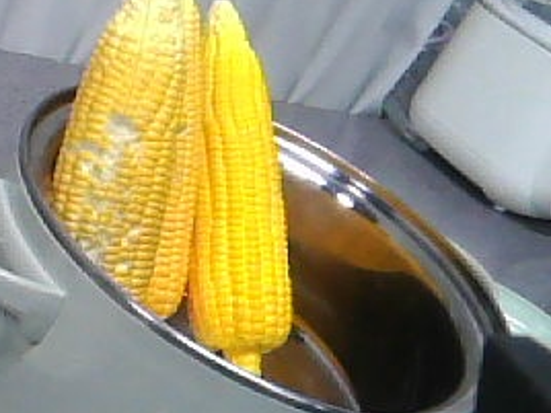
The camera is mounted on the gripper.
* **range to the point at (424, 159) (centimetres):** 107.2
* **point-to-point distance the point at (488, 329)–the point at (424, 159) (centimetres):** 60.7
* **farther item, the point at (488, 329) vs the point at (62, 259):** point at (488, 329)
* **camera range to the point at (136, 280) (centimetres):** 42.4
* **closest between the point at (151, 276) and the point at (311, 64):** point at (151, 276)
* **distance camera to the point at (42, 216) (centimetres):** 37.5
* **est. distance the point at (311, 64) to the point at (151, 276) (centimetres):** 58.7
